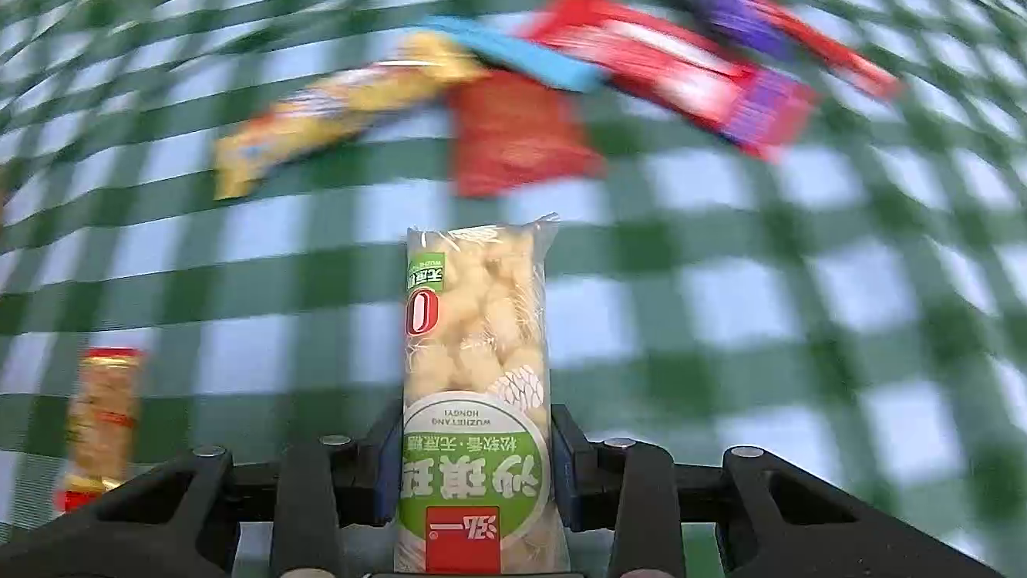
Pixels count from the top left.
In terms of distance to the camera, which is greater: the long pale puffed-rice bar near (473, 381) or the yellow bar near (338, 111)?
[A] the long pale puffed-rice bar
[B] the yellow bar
B
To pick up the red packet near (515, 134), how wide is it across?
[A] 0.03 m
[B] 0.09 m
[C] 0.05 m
C
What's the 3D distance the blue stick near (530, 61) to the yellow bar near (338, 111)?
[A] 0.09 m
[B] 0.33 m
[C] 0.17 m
A
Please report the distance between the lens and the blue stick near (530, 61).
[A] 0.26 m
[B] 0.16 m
A
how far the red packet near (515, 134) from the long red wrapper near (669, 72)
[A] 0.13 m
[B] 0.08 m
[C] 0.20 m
B
